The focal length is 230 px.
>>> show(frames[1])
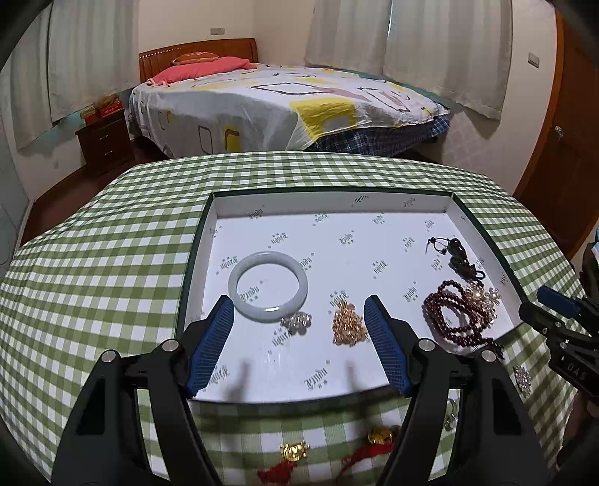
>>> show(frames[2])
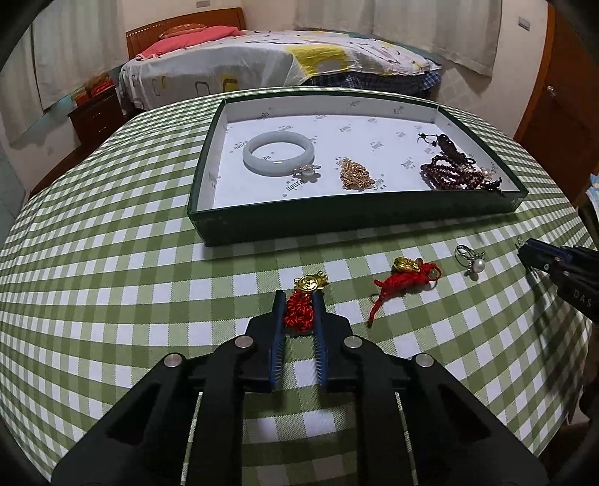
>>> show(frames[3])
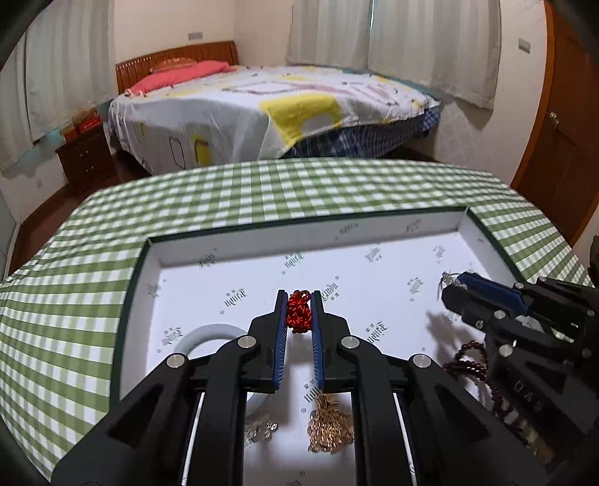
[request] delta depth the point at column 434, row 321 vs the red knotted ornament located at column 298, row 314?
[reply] That's about 43 millimetres.
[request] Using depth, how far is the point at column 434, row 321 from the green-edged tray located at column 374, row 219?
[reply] Around 104 millimetres.
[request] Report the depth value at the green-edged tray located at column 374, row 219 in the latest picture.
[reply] Estimated at 199 millimetres.
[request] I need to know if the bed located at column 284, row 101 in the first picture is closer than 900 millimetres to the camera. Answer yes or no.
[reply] Yes
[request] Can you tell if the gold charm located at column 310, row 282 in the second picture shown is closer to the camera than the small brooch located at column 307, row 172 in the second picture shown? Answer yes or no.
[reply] Yes
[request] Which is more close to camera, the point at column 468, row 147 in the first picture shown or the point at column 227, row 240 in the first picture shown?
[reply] That's the point at column 227, row 240 in the first picture shown.
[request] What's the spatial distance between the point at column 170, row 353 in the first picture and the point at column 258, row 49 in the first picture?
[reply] The distance is about 3048 millimetres.
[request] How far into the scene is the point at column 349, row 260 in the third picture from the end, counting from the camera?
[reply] It's 229 millimetres away.
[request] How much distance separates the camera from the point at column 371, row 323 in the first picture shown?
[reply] Somewhere near 105 millimetres.
